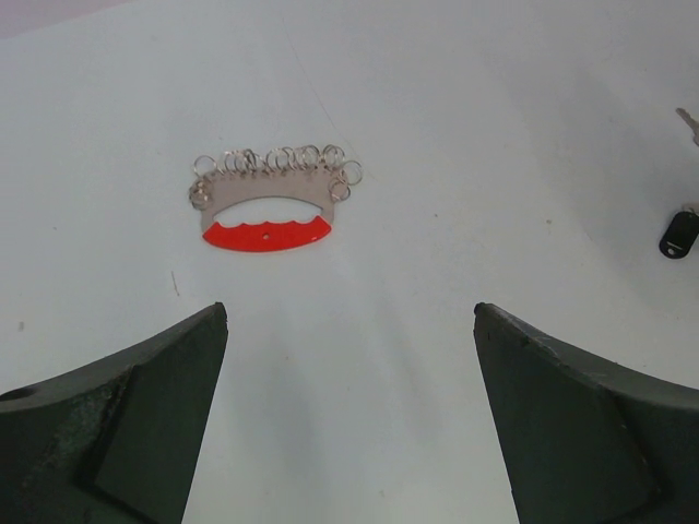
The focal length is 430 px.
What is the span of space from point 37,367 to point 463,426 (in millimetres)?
354

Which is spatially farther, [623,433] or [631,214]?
[631,214]

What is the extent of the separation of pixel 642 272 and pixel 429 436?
226 mm

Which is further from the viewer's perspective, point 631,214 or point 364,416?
point 631,214

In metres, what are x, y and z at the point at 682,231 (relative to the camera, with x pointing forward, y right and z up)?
(0.361, 0.281, 0.029)

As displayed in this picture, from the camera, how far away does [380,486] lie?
311 millimetres

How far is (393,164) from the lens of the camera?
0.409 meters

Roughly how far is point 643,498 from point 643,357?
0.324 meters

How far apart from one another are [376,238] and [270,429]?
0.181m

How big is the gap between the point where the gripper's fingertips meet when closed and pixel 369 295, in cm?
21.5

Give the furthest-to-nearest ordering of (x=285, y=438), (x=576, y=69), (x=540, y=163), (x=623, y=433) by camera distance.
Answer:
(x=576, y=69)
(x=540, y=163)
(x=285, y=438)
(x=623, y=433)

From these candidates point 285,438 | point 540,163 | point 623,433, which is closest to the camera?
point 623,433

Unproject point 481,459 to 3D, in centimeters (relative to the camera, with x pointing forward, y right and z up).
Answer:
(31.3, 9.5, -14.3)

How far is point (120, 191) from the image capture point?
1.368 feet

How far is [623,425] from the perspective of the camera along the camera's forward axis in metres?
0.068

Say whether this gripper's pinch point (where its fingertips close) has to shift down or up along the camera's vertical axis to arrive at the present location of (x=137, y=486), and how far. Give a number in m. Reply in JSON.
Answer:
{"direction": "down", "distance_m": 0.029}

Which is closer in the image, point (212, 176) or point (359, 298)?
point (359, 298)

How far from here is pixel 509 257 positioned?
0.368 metres

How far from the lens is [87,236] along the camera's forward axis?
401 mm

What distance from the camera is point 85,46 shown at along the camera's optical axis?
0.492 m

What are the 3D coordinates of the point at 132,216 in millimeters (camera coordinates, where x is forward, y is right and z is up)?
(406, -211, 47)

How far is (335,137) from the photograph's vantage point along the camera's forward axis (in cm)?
42.4

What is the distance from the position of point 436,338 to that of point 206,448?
0.652 ft

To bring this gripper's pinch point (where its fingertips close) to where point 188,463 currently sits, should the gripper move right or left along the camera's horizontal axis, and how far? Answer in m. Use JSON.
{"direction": "left", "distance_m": 0.043}

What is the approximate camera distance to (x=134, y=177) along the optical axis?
42.2 cm

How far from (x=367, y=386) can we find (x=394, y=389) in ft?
0.071

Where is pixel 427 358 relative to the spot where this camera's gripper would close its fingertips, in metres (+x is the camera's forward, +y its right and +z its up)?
(0.192, 0.061, -0.057)
